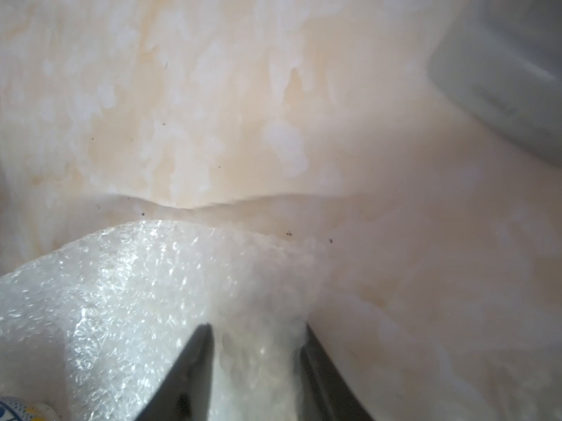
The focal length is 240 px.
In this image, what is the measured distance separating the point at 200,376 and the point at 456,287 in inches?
3.41

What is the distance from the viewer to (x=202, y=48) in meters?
0.115

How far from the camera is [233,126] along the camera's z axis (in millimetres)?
110

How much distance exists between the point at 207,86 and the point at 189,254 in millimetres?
79

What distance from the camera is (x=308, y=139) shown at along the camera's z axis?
99 mm

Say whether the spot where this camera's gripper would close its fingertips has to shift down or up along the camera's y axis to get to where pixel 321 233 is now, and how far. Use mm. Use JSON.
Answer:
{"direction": "up", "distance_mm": 40}

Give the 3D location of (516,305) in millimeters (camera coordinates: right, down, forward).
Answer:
(68, 26, 80)

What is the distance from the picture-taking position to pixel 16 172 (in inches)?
7.25

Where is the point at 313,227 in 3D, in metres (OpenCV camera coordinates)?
(0.012, 0.006, 0.099)

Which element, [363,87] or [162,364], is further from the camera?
[162,364]

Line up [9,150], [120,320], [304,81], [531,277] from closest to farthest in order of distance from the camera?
1. [531,277]
2. [304,81]
3. [120,320]
4. [9,150]

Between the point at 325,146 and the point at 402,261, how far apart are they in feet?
0.158

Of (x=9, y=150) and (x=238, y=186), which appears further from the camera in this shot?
(x=9, y=150)

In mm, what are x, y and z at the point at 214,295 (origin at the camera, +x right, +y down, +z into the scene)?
(-32, 37, 108)

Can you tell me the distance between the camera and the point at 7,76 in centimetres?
18.9

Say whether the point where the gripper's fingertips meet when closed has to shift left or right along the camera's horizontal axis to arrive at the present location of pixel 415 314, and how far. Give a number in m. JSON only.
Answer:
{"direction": "right", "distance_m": 0.057}

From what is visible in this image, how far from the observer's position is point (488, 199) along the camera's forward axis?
0.081 meters

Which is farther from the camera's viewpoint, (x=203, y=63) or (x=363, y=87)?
(x=203, y=63)

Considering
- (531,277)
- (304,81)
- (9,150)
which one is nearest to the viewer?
(531,277)

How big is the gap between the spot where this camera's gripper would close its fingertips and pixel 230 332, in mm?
16

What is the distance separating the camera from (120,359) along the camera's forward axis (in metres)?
0.124

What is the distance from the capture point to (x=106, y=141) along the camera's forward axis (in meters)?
0.141

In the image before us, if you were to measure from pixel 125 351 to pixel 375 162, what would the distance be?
154mm

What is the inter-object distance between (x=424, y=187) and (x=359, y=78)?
4.4 cm

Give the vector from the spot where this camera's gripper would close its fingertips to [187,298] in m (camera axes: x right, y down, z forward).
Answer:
(-0.034, -0.008, 0.016)

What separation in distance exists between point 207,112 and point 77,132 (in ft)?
0.379

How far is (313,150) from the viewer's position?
0.098 metres
